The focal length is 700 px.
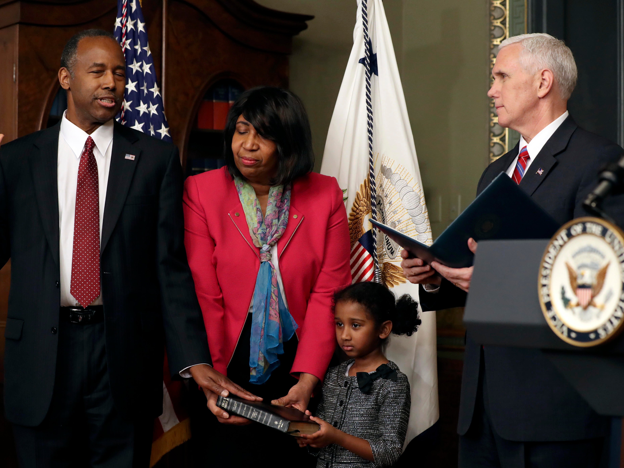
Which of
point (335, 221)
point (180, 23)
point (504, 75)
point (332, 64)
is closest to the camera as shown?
point (504, 75)

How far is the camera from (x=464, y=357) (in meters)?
2.07

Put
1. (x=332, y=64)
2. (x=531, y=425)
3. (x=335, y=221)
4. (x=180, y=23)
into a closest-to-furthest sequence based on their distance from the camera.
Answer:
(x=531, y=425)
(x=335, y=221)
(x=180, y=23)
(x=332, y=64)

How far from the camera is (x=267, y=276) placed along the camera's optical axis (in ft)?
7.59

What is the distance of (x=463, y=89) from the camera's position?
3833 millimetres

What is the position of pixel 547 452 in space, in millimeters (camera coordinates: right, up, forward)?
(572, -532, 1729)

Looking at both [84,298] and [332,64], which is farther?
[332,64]

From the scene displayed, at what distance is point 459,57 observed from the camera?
12.7 feet

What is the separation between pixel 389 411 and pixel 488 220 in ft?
3.50

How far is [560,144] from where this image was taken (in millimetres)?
1859

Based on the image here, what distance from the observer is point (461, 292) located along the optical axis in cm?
209

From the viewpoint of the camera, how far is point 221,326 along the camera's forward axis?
2.30 meters

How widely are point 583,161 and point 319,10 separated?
290cm

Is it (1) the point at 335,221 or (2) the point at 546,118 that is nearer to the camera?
(2) the point at 546,118

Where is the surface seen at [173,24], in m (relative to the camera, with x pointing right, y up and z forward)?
(-0.68, 1.04, 3.47)

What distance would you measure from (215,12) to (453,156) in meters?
1.48

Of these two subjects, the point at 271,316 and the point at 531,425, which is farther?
the point at 271,316

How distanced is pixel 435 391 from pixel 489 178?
48.5 inches

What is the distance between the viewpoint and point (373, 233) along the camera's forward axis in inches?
123

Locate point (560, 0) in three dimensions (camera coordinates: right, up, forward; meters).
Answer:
(1.14, 1.08, 3.28)

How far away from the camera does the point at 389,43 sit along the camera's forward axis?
3385 millimetres

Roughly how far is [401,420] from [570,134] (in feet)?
3.64

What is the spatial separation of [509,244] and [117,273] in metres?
1.25
